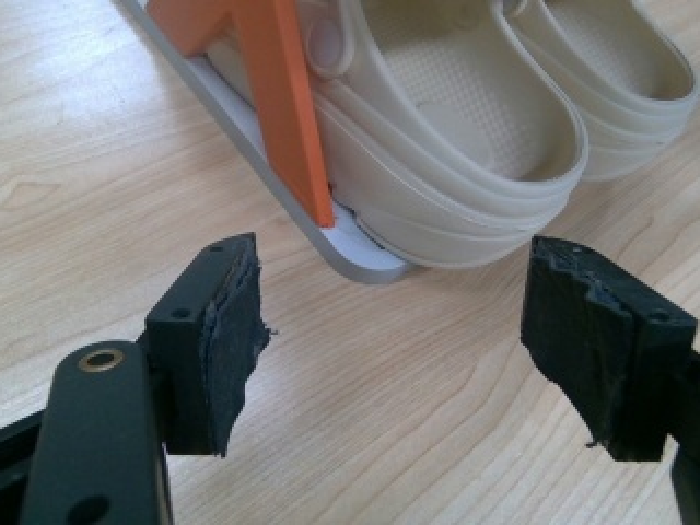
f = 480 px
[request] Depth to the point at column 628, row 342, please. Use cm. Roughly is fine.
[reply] 7
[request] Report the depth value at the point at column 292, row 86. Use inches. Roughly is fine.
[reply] 6
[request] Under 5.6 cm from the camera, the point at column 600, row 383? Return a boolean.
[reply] False
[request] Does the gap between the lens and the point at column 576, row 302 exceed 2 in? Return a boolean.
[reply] True
